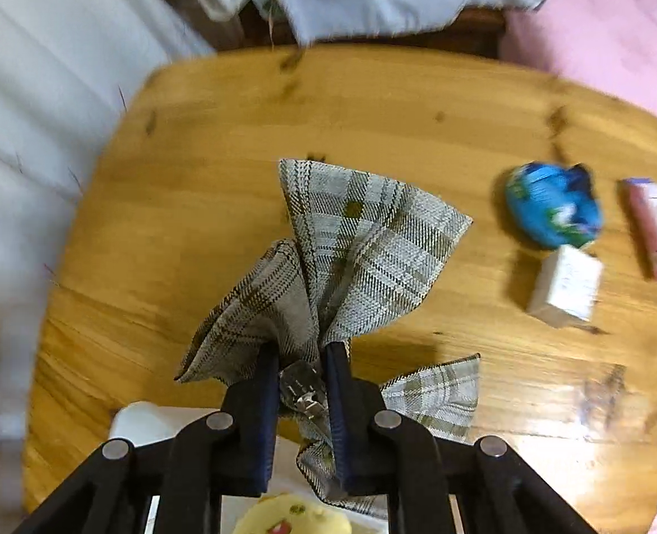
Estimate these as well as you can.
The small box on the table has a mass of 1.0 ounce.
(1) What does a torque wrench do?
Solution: It tightens a fastener to a chosen torque.
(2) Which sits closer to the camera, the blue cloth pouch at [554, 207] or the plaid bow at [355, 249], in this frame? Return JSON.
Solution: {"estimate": "plaid bow"}
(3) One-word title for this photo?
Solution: Grasping
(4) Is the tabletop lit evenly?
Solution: No, there's glare at lower right
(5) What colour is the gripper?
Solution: Black
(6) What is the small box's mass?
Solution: 1.0 ounce
